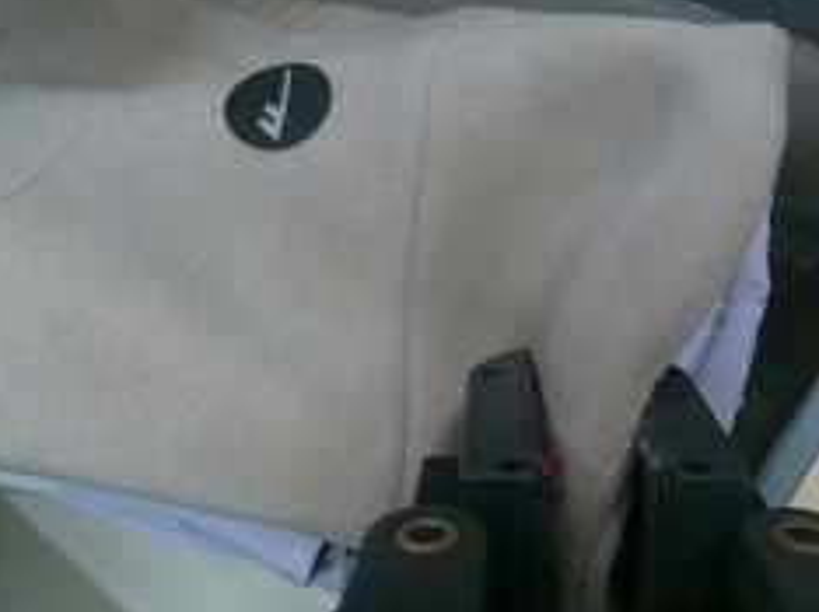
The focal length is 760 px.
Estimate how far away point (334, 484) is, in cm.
12.4
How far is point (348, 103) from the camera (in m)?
0.142
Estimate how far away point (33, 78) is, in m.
0.170
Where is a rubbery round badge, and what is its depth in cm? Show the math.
Pixel: (274, 106)
Opposite edges: (232, 131), (326, 84)
Apparent size = sqrt((326 - 232)^2 + (131 - 84)^2) = 105 px
True size ≈ 2.1 cm
Distance from the camera = focal length * true size / apparent size = 760 * 2.1 / 105 = 15.2 cm
